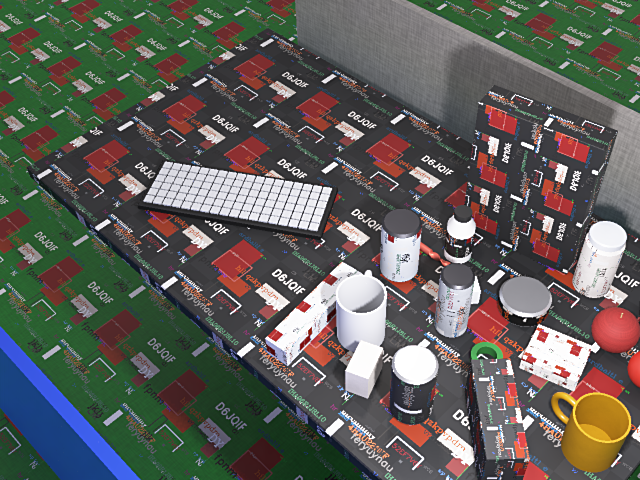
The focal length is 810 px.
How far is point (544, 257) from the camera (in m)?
1.408
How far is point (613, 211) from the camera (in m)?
1.601
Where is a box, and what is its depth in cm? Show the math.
Position in the image: (535, 176)
Edge pixels: (471, 157), (594, 203)
Size in pixels = sqrt((594 - 471)^2 + (203 - 157)^2) = 131 px
Physical size ≈ 21.0 cm
Depth = focal length * physical size / size in pixels = 810 * 21.0 / 131 = 129.8 cm
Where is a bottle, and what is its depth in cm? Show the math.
Position in the image: (460, 235)
Edge pixels: (446, 232), (473, 235)
Size in pixels = sqrt((473 - 446)^2 + (235 - 232)^2) = 27 px
Physical size ≈ 4.5 cm
Depth = focal length * physical size / size in pixels = 810 * 4.5 / 27 = 135.0 cm
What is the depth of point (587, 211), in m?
1.298
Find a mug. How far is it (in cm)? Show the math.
Position in the image: (598, 424)
Edge pixels: (589, 471), (591, 393)
Size in pixels = sqrt((591 - 589)^2 + (471 - 393)^2) = 78 px
Physical size ≈ 11.1 cm
Depth = focal length * physical size / size in pixels = 810 * 11.1 / 78 = 115.3 cm
